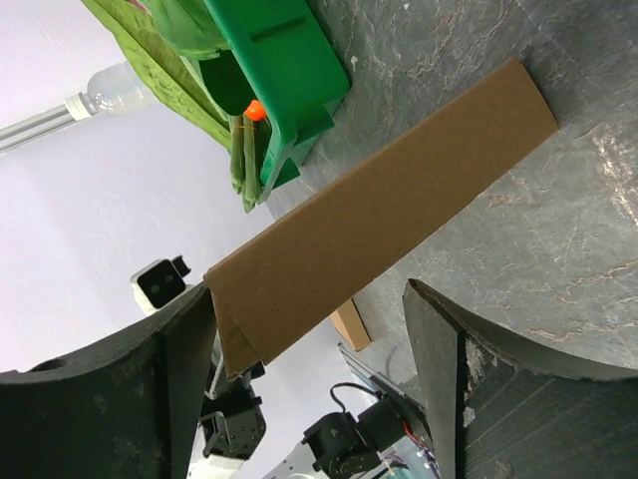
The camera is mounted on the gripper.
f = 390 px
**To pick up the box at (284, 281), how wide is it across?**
Approximately 1.3 inches

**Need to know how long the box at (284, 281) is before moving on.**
Approximately 5.3 inches

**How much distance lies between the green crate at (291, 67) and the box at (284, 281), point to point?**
Approximately 6.5 inches

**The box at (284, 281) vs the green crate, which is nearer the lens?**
The box

